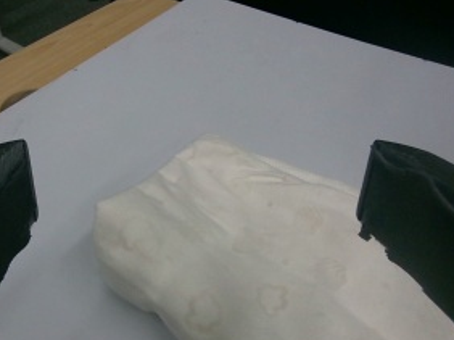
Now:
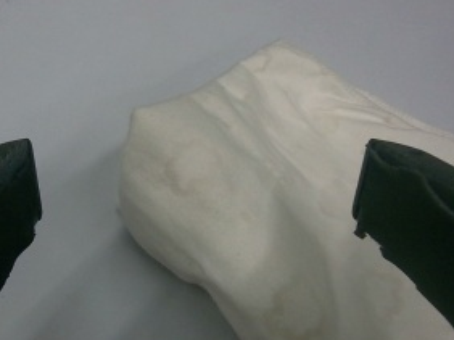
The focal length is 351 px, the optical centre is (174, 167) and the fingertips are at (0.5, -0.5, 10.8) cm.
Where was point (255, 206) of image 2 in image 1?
[177, 251]
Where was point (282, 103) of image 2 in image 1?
[207, 179]
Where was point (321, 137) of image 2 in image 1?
[237, 199]
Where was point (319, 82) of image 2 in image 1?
[235, 160]
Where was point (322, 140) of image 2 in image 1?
[238, 201]
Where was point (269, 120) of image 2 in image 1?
[197, 192]
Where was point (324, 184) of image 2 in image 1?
[237, 231]
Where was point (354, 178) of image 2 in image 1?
[260, 223]
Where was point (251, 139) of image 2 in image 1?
[179, 208]
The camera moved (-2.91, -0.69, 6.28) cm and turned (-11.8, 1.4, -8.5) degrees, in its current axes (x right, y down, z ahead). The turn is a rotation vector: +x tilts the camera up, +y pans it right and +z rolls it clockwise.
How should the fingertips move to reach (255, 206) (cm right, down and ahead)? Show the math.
Same point in image 1: (177, 251)
Lens distortion: small
Corrected for the turn = (177, 251) rotated by (11.8, -1.4, 8.5) degrees = (162, 176)
Disparity in x = 162 − 255 = -93 px
Pixels from centre = 162 − 174 = -12 px
Depth = (focal length × move right − pixels from centre × move ahead) ÷ disparity = (351 × (-2.91) − (-12) × 6.28) ÷ (-93) = (-1021.41 − (-75.36)) ÷ (-93) = -946.05 ÷ (-93) = 10.2 cm
Right of the camera = (x − centre x) × depth ÷ focal length = (255 − 174) × 10.2 ÷ 351 = 2.4 cm
Down from the camera = (y − centre y) × depth ÷ focal length = (206 − 167) × 10.2 ÷ 351 = 1.1 cm
Offset = (right, down, depth) − fingertips = (2.4, 1.1, 10.2) − (0.5, -0.5, 10.8) = (1.9, 1.6, -0.6) cm
Between the fingers? maybe
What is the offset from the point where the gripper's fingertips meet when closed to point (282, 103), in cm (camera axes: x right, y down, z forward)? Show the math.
Same point in image 1: (207, 179)
Lens distortion: small
Corrected for the turn = (207, 179) rotated by (11.8, -1.4, 8.5) degrees = (202, 111)
Disparity in x = 202 − 282 = -80 px
Pixels from centre = 202 − 174 = 28 px
Depth = (focal length × move right − pixels from centre × move ahead) ÷ disparity = (351 × (-2.91) − 28 × 6.28) ÷ (-80) = (-1021.41 − 175.84) ÷ (-80) = -1197.25 ÷ (-80) = 15.0 cm
Right of the camera = (x − centre x) × depth ÷ focal length = (282 − 174) × 15.0 ÷ 351 = 4.6 cm
Down from the camera = (y − centre y) × depth ÷ focal length = (103 − 167) × 15.0 ÷ 351 = -2.7 cm
Offset = (right, down, depth) − fingertips = (4.6, -2.7, 15.0) − (0.5, -0.5, 10.8) = (4.1, -2.2, 4.2) cm
Between the fingers? no
